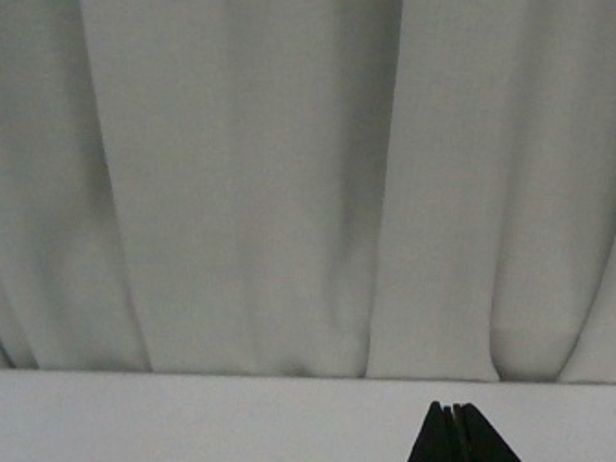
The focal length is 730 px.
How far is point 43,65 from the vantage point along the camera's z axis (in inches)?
14.31

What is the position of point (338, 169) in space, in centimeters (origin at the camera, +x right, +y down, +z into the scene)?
(1.6, -3.2, 38.5)

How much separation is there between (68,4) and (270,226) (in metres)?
0.148

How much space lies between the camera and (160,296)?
1.451 feet

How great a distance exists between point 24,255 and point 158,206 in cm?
9.6

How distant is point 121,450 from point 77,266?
0.117m

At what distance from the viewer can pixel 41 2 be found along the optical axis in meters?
0.346

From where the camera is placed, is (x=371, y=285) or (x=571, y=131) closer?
(x=571, y=131)

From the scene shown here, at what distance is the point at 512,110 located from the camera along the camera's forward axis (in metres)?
0.348

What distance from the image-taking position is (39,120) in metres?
0.381

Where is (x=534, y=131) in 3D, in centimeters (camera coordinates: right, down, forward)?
(11.3, -5.0, 35.8)

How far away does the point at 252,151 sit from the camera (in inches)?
14.76

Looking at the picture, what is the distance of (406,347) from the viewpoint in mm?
461

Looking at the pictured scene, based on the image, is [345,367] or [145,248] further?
[345,367]

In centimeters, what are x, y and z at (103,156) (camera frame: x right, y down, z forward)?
(-10.7, -3.9, 39.6)

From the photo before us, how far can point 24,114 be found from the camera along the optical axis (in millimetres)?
377

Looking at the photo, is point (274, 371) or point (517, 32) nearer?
point (517, 32)

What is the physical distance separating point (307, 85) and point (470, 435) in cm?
28.5

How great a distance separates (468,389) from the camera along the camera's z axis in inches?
19.11

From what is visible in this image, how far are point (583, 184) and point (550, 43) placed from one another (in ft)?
0.281

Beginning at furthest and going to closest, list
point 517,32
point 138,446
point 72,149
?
point 138,446 → point 72,149 → point 517,32

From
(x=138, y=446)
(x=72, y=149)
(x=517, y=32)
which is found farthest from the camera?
(x=138, y=446)

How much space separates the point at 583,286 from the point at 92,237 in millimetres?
290
